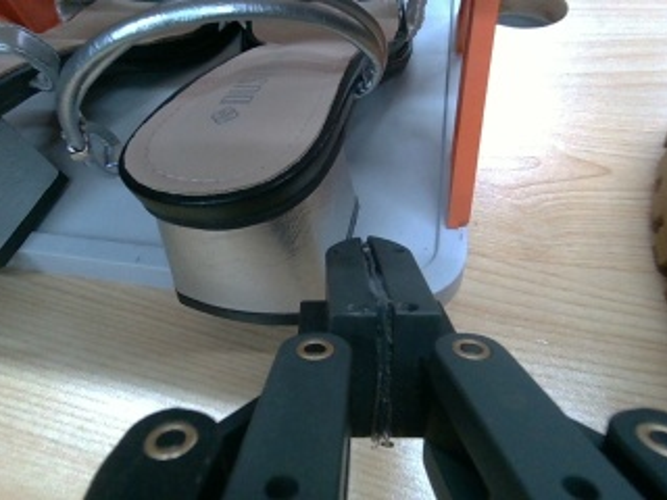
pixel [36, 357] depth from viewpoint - 5.8 inches
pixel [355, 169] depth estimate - 6.9 inches
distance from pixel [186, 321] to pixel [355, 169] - 3.3 inches
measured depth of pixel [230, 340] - 5.8 inches
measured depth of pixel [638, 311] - 5.6 inches
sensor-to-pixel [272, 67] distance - 5.2 inches
